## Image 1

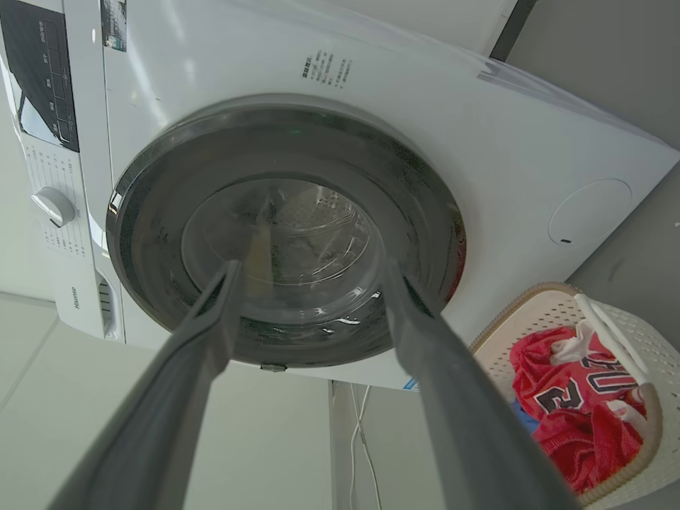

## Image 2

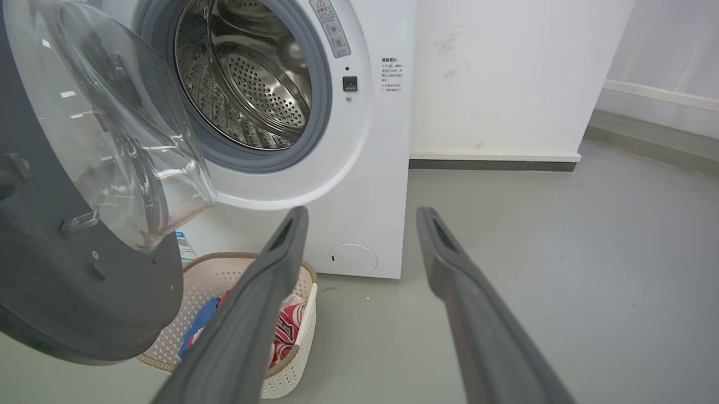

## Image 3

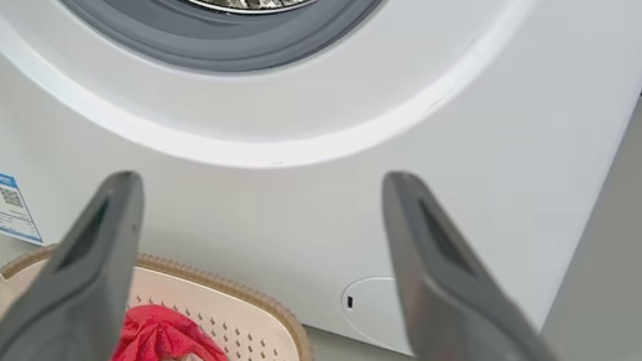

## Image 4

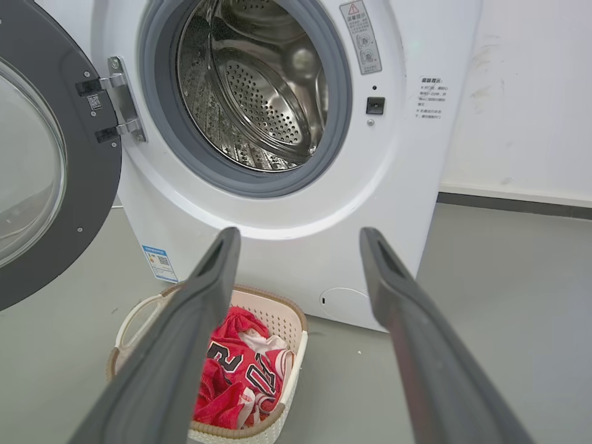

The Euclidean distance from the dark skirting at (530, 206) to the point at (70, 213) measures 48.1 inches.
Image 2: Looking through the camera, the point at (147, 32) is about 16.9 inches away.
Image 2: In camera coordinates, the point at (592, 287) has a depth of 25.7 inches.
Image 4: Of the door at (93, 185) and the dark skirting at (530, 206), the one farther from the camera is the dark skirting.
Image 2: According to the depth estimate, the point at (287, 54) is 30.3 inches from the camera.
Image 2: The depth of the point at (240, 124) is 32.4 inches.
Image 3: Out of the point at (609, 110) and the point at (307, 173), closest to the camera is the point at (609, 110).
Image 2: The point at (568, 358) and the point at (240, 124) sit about 38.6 inches from each other.
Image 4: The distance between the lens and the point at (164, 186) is 23.2 inches.
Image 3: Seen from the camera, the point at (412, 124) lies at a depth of 16.9 inches.
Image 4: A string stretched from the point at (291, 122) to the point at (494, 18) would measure 22.3 inches.
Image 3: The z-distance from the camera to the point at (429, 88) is 16.7 inches.
